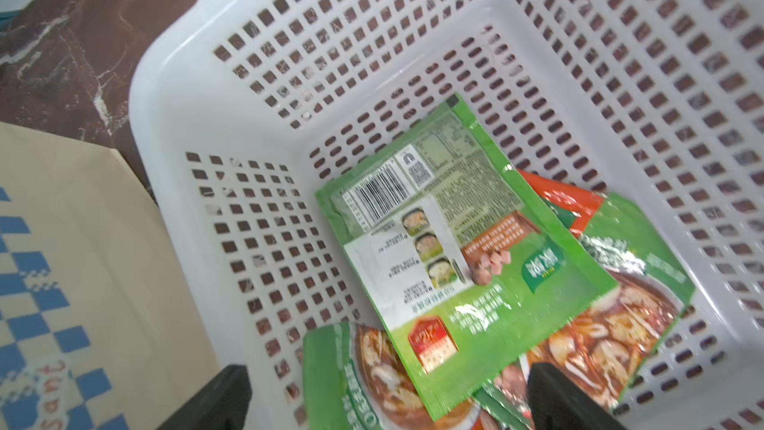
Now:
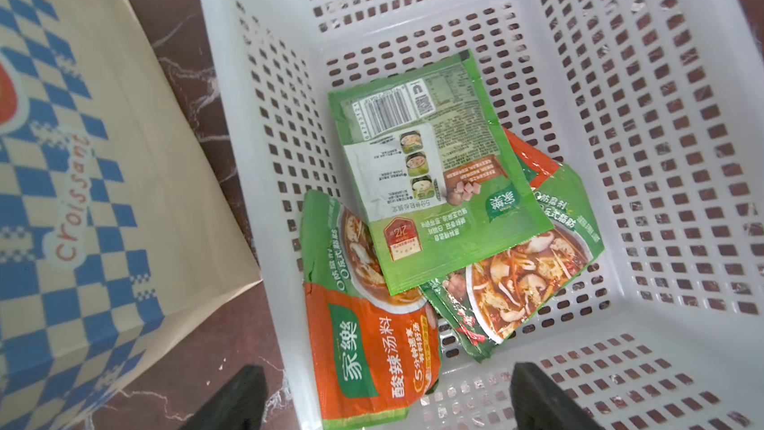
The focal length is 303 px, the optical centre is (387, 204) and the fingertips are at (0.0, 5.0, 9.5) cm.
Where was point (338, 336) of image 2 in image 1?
out of view
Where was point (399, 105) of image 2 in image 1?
[392, 183]
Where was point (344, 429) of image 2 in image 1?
out of view
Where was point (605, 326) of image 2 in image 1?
[730, 391]
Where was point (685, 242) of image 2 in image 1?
out of view
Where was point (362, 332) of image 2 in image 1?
out of view
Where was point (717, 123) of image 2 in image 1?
out of view
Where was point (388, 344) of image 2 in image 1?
out of view
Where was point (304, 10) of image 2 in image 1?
[269, 117]
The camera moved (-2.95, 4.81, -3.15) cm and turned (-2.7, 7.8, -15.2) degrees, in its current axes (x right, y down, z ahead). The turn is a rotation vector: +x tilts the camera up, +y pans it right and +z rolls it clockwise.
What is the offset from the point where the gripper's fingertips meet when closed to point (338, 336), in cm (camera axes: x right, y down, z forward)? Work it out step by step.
In image 1: out of view, so can't triangulate
Estimated depth ~ 16.2 cm
Right of the camera ~ -2.6 cm
Down from the camera ~ 6.6 cm
Offset = (right, down, depth) - fingertips = (-2.6, 6.6, 16.2) - (0.0, 5.0, 9.5) = (-2.6, 1.6, 6.7) cm
Between the fingers? no
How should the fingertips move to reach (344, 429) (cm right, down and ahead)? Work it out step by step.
In image 1: out of view, so can't triangulate
Estimated depth ~ 14.2 cm
Right of the camera ~ -2.0 cm
Down from the camera ~ 9.9 cm
Offset = (right, down, depth) - fingertips = (-2.0, 9.9, 14.2) - (0.0, 5.0, 9.5) = (-2.0, 4.9, 4.7) cm
Between the fingers? no
